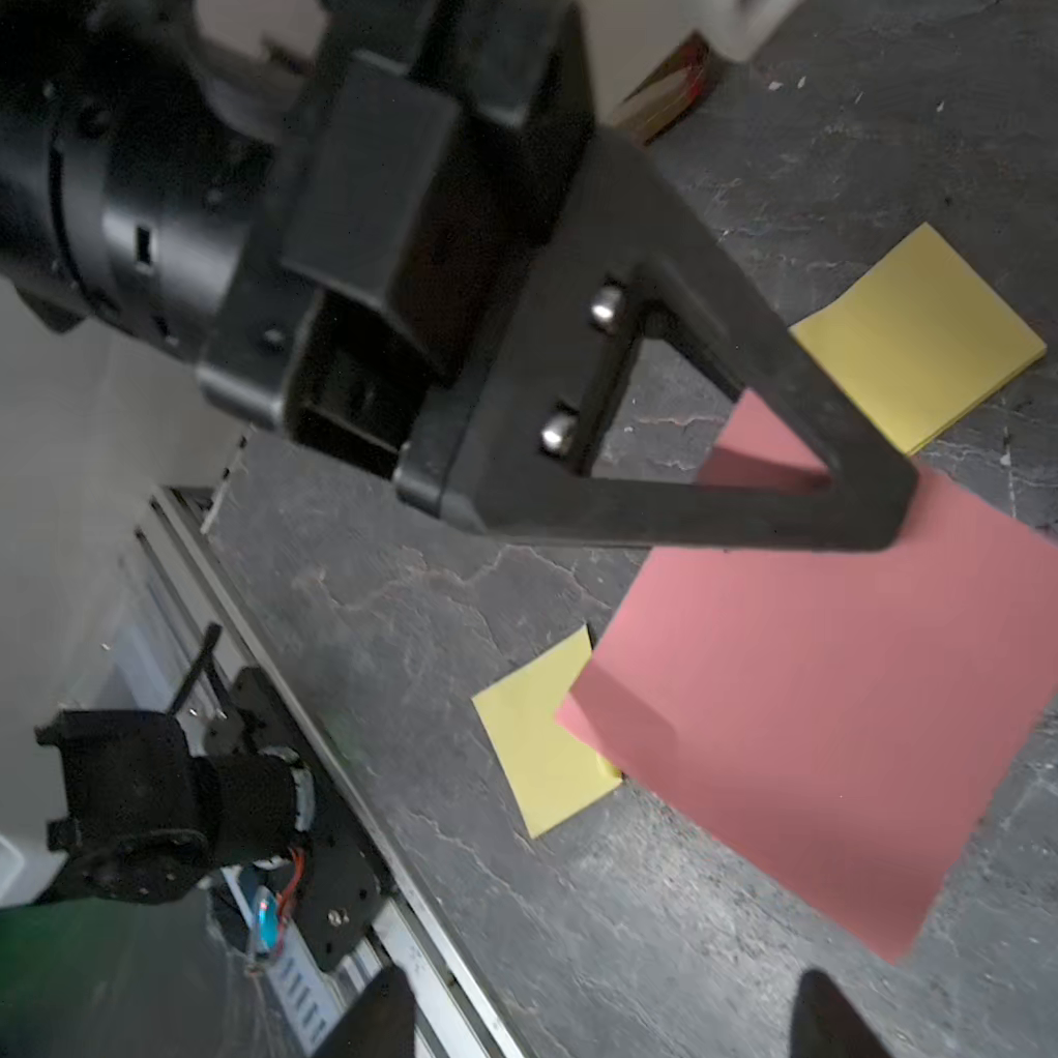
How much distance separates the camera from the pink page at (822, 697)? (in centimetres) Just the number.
13.2
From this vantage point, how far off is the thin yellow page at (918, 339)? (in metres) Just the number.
0.299
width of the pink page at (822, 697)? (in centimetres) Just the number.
7.5
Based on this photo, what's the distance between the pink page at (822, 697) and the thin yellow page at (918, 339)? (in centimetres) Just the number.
22.7
